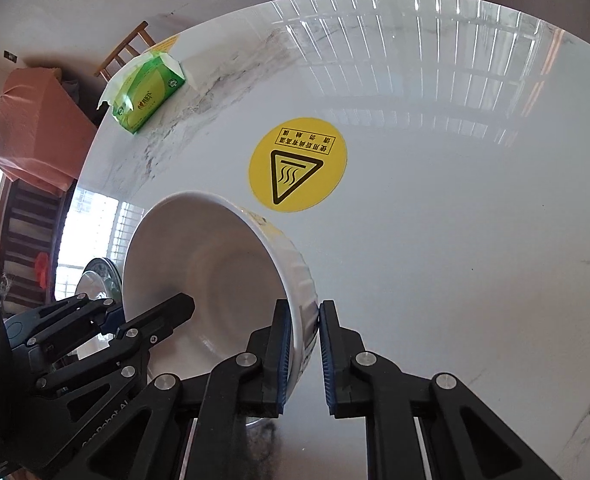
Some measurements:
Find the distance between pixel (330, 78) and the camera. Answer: 24.1 centimeters
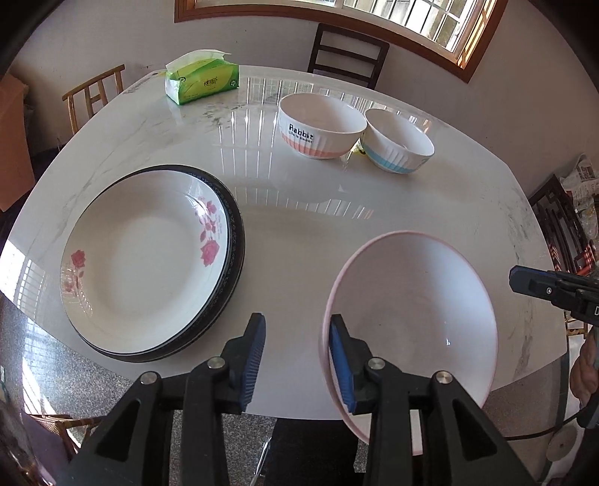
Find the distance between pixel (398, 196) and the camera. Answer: 28.6 centimeters
